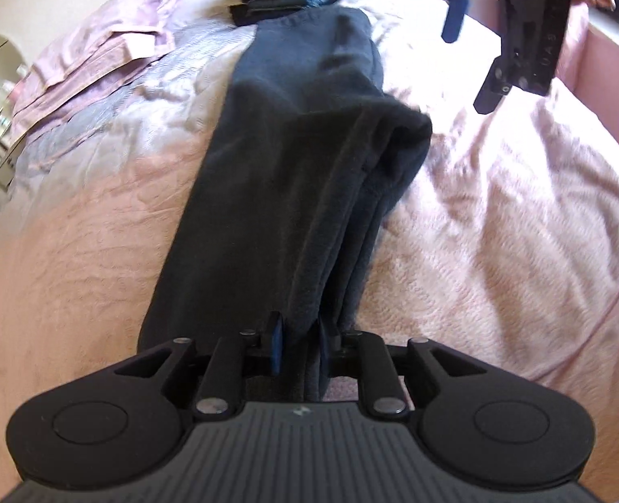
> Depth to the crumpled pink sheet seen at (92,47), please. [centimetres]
It's 49.1 cm away.
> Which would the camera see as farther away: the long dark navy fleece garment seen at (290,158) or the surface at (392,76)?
The surface at (392,76) is the more distant one.
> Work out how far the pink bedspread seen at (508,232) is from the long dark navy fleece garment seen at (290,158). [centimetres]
Best guess: 16.0 cm.
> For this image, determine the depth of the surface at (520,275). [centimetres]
Estimated at 15.4 cm.
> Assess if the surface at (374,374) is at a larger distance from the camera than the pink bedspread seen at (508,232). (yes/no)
no
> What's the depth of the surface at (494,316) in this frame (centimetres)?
It's 15.1 cm away.
